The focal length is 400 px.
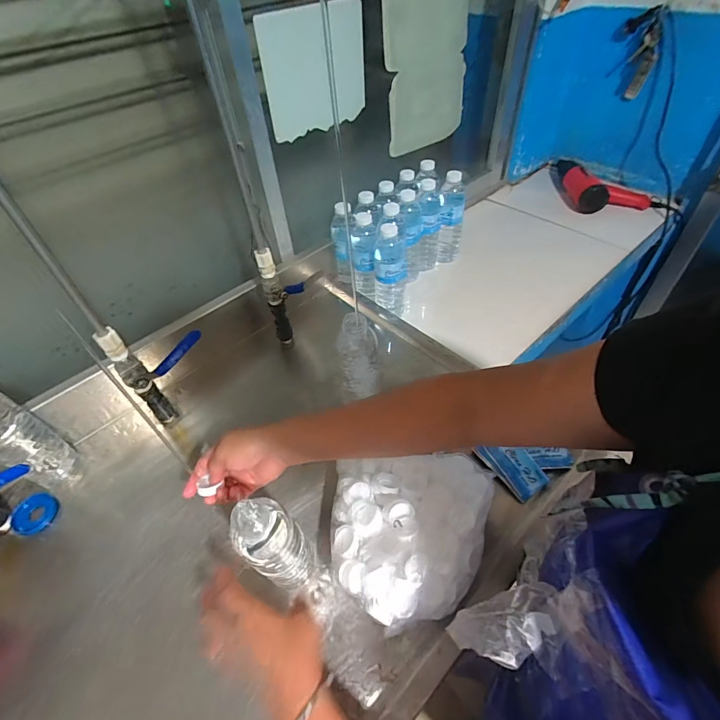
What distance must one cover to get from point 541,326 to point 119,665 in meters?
0.894

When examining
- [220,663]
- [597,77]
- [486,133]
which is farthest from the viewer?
[486,133]

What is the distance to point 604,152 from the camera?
112.9 cm

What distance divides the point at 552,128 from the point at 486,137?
18.9 cm

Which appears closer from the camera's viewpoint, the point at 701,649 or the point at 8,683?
the point at 701,649

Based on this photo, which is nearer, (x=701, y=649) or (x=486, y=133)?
(x=701, y=649)

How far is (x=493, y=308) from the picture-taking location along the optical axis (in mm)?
895

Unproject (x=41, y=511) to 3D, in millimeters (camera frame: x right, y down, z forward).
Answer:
(-454, 217, 565)

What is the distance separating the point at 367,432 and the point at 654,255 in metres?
1.092

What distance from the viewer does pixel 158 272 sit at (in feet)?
2.309

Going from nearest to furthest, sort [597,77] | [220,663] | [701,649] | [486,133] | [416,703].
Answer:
[701,649] < [220,663] < [416,703] < [597,77] < [486,133]

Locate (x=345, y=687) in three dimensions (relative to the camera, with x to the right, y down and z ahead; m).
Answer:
(-0.016, 0.349, 0.422)

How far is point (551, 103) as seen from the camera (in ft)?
3.538

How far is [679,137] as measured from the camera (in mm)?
1007

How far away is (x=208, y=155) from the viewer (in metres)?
0.777

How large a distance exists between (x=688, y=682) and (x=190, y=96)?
0.954 m

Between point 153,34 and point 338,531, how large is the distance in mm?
841

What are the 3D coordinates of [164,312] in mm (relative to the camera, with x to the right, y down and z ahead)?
(-349, -85, 707)

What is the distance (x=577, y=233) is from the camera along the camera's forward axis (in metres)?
1.046

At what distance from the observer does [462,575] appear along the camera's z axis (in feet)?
1.418

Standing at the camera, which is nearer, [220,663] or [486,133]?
[220,663]

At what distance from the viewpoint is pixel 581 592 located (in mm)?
234

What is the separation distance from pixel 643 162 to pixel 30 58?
1.373 meters
